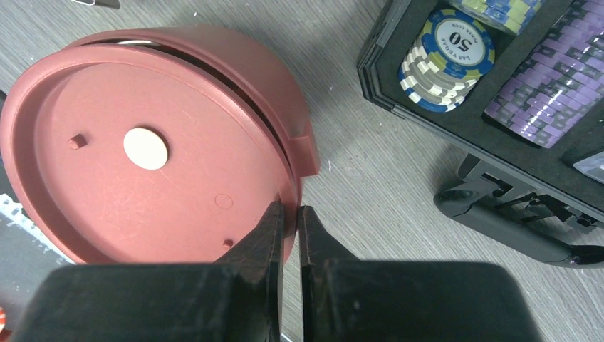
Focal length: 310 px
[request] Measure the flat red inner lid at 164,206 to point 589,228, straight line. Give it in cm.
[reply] 25.1 cm
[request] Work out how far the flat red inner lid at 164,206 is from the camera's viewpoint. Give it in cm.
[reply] 16.1 cm
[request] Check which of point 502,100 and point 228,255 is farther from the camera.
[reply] point 502,100
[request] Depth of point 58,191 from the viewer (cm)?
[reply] 16.4 cm
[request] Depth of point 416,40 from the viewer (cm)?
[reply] 15.3 cm
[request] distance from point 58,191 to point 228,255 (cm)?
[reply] 13.6 cm
